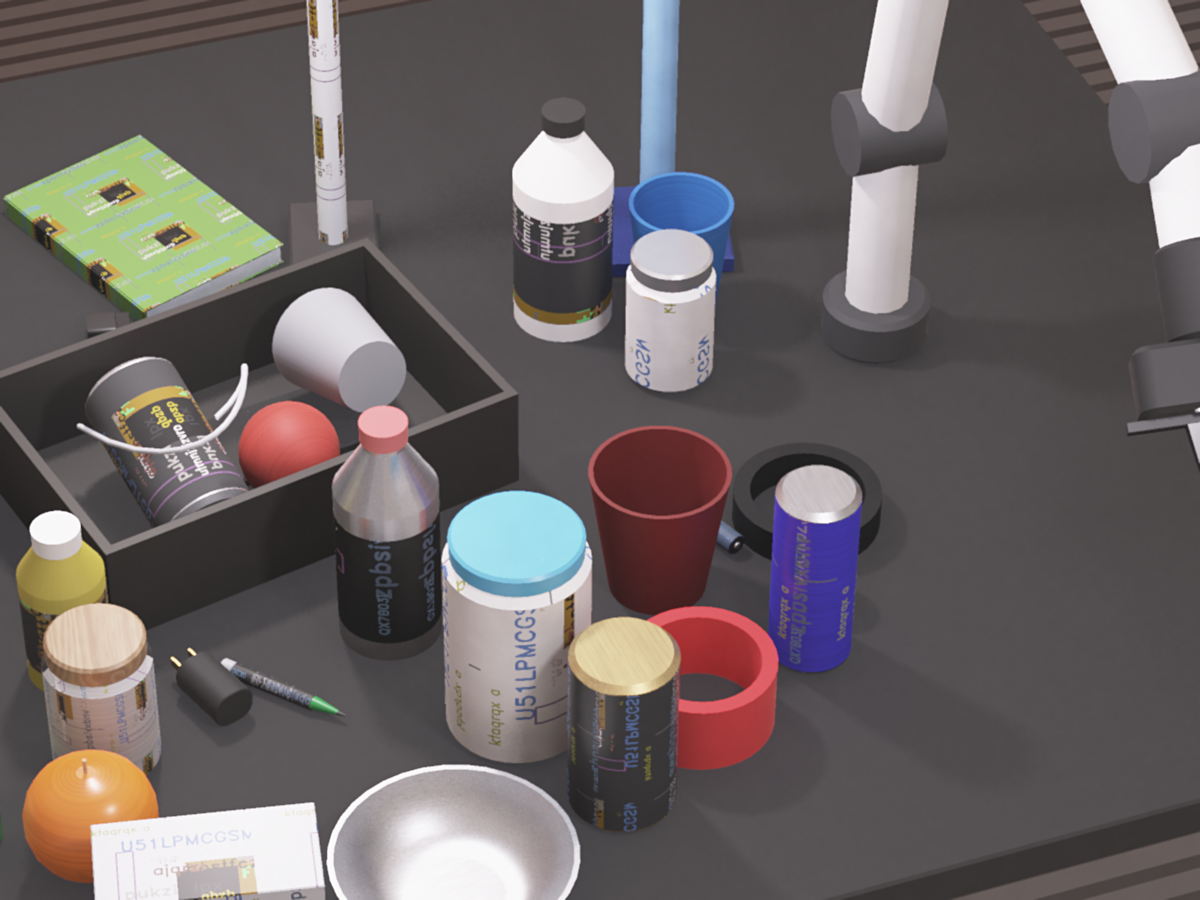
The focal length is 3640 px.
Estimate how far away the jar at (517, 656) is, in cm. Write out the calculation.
True size ≈ 16.9 cm
Endpoints: (517, 491), (517, 762)
Size in pixels = 762 - 491 = 271 px
Distance from the camera = focal length · true size / size in pixels = 3640 · 16.9 / 271 = 227.0 cm
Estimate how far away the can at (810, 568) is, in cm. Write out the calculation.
True size ≈ 5.2 cm
Endpoints: (772, 566), (856, 571)
Size in pixels = √((856 - 772)² + (571 - 566)²) = 84 px
Distance from the camera = focal length · true size / size in pixels = 3640 · 5.2 / 84 = 225.3 cm
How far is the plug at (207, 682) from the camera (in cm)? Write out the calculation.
True size ≈ 5.0 cm
Endpoints: (185, 661), (243, 716)
Size in pixels = √((243 - 185)² + (716 - 661)²) = 80 px
Distance from the camera = focal length · true size / size in pixels = 3640 · 5.0 / 80 = 227.5 cm
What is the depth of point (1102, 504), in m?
2.422
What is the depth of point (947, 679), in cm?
229.2
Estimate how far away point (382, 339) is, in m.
2.414
